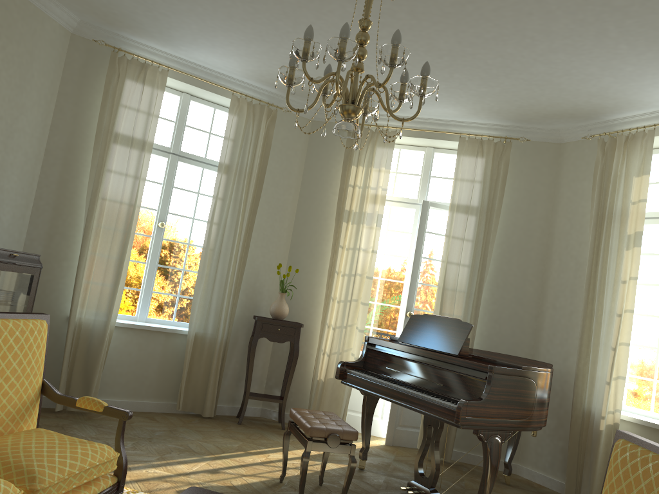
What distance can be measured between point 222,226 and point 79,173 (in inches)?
57.8

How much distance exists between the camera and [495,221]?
6004 mm

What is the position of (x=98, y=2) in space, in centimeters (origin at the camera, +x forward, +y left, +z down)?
(491, 199, -211)

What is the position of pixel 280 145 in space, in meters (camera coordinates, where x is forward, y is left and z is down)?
(6.57, 0.56, -1.17)

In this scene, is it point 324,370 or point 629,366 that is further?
point 324,370

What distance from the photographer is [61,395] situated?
288 cm

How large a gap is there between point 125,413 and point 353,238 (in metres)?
3.83

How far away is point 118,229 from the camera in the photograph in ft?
17.8

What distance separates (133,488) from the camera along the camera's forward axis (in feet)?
12.1

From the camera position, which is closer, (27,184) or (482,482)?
(482,482)

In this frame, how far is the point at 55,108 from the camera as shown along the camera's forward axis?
5.33 m

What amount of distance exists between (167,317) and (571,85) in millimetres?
4614

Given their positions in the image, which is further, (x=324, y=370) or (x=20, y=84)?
(x=324, y=370)

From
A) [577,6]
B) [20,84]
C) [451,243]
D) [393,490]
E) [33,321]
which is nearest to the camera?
[33,321]

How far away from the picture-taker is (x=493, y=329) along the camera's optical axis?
603 cm

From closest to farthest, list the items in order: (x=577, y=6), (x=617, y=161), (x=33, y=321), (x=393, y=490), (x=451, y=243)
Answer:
(x=33, y=321), (x=577, y=6), (x=393, y=490), (x=617, y=161), (x=451, y=243)

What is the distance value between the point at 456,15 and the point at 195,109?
3281mm

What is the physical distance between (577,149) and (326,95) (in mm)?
4088

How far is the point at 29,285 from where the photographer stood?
4.59 meters

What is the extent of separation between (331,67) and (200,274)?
11.7 feet

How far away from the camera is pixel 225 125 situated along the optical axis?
6.55m

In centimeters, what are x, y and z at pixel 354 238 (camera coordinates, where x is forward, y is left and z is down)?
(630, -28, -9)

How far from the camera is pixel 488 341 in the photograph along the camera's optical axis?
6027 millimetres
